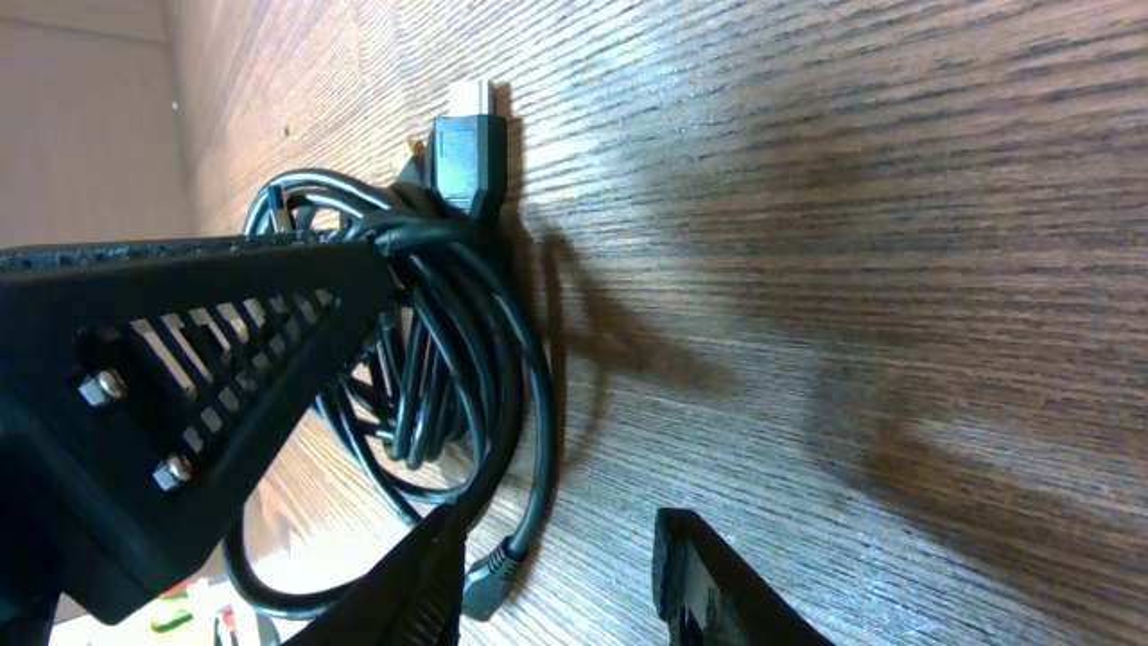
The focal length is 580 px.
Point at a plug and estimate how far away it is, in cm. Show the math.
Location: (469, 137)
Opposite edges: (467, 81), (467, 214)
Apparent size = 214 − 81 = 133 px
True size ≈ 3.9 cm
Distance from the camera = focal length × true size / apparent size = 580 × 3.9 / 133 = 17.0 cm
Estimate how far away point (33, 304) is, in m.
0.092
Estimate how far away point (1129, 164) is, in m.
0.066
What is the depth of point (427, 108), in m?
0.196
